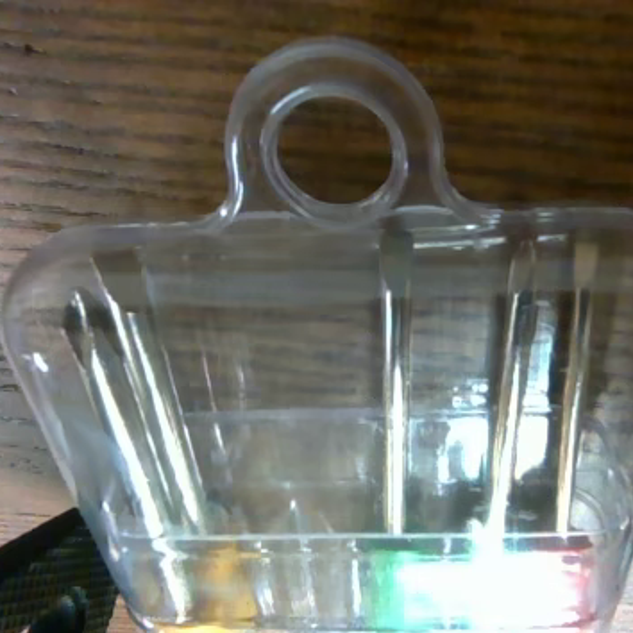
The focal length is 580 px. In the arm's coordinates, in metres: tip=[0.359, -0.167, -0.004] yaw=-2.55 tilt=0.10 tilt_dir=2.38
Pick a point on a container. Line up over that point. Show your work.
Container: at (351, 387)
Spot straight below the gripper: (397, 532)
Error right in the picture ~ -0.006 m
Error up in the picture ~ 0.028 m
Picture right, in the arm's axes = (cos(yaw), sin(yaw)) = (cos(-2.55), sin(-2.55)) = (-0.830, -0.558)
Picture up, in the arm's axes = (-sin(yaw), cos(yaw)) = (0.558, -0.830)
Move = error right * picture right + error up * picture up = -0.006 * (-0.830, -0.558) + 0.028 * (0.558, -0.830) = (0.021, -0.020) m
Goal = tip + move = (0.359, -0.167) + (0.021, -0.020) = (0.380, -0.187) m
Distance to move = sqrt(0.021**2 + (-0.020)**2) = 0.029 m
Lined up before the move (within 0.02 m)? 0.029 >= 0.02, so no
